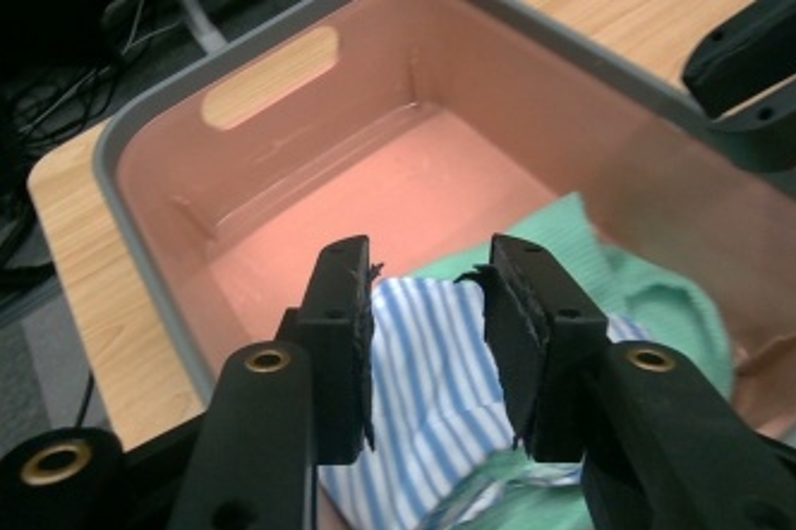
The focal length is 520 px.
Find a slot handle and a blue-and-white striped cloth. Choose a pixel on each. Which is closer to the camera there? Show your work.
Slot handle: at (269, 77), depth ≈ 27.1 cm
Blue-and-white striped cloth: at (430, 396), depth ≈ 20.4 cm
Depths: 20.4 < 27.1
Closer to the camera: blue-and-white striped cloth
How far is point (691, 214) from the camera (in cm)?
20.9
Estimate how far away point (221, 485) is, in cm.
5.4
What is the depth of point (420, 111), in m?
0.326
